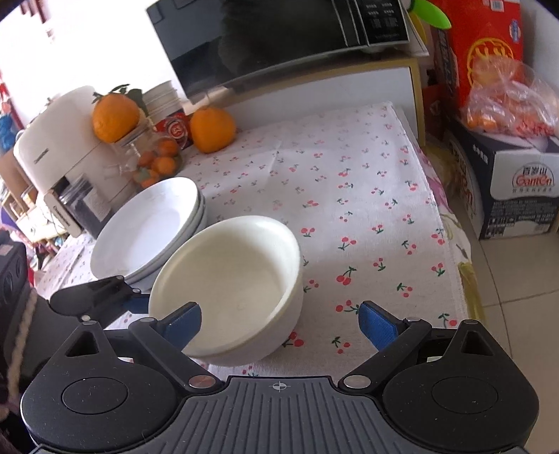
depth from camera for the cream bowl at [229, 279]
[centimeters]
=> 18.2
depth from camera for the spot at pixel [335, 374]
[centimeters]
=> 14.3
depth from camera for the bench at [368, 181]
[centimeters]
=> 27.4
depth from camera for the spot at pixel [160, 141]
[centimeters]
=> 45.7
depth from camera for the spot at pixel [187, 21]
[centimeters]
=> 35.7
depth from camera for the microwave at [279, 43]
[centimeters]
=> 37.9
